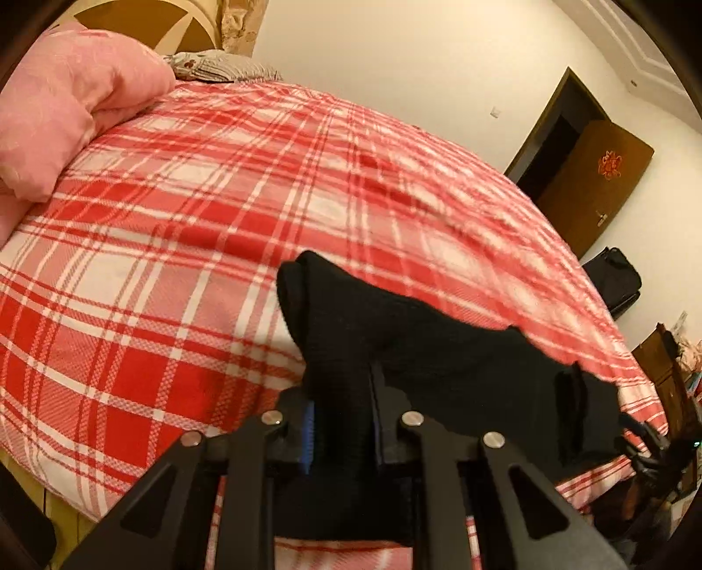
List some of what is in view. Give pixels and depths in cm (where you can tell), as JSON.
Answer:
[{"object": "black bag", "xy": [614, 281]}, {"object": "pink quilt", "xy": [66, 114]}, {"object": "brown door", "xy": [592, 184]}, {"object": "pants", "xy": [395, 333], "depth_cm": 17.5}]

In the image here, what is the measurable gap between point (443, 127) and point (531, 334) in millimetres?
2268

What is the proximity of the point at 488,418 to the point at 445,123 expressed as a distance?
7.944ft

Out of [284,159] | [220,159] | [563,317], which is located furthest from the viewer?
[563,317]

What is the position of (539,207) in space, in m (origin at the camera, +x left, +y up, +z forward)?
(-2.349, 1.102, 2.438)

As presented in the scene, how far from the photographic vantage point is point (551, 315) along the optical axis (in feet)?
1.18

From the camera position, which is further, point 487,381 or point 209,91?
point 209,91

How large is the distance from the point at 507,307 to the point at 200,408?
1.143 feet

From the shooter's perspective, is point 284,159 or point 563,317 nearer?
point 284,159

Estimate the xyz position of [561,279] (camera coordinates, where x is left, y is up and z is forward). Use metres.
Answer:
(-0.554, 0.051, 0.513)

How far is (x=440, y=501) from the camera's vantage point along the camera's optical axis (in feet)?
0.15

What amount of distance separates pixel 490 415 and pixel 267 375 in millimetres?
172

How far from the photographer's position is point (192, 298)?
16.1cm

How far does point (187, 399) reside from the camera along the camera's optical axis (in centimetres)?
12.9

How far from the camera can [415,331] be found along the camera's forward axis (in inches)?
7.34

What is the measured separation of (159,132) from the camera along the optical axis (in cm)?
28.4

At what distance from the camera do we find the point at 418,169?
0.53m

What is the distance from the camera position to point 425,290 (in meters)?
0.25
